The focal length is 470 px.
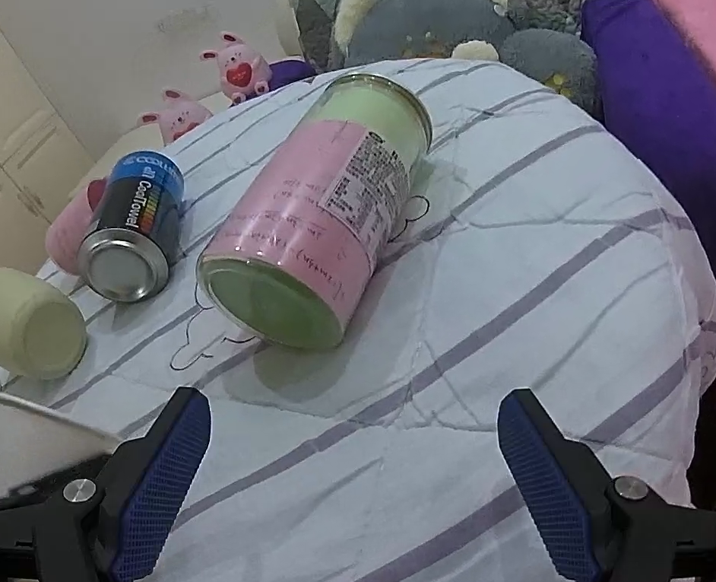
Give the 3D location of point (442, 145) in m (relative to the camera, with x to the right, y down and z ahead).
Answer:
(0.050, -0.085, 0.266)

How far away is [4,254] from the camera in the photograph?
5.039ft

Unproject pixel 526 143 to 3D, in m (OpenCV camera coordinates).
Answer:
(0.092, -0.080, 0.236)

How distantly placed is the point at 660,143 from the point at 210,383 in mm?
489

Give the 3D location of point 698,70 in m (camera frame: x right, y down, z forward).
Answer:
(0.443, -0.280, 0.439)

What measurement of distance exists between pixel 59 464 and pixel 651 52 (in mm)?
736

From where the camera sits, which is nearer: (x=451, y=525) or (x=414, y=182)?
(x=451, y=525)

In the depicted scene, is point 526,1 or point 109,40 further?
point 109,40

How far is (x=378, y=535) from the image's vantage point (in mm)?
137

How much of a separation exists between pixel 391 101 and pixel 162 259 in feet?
0.57

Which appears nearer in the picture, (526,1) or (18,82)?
(526,1)

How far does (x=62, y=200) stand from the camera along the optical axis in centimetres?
179.9

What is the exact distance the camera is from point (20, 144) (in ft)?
5.22

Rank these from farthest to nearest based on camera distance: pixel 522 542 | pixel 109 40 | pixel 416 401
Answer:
pixel 109 40
pixel 416 401
pixel 522 542

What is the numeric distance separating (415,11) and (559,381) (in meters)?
0.81

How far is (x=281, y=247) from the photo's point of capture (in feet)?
0.55

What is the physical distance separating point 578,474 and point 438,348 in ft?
0.33

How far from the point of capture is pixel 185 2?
118.6 centimetres

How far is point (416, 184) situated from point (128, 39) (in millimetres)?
1612

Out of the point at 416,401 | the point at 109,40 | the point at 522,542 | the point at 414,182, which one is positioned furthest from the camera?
the point at 109,40

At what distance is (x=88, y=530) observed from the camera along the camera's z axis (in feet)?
0.21

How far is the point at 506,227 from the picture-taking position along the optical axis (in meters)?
0.20

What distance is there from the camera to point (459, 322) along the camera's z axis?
181 mm
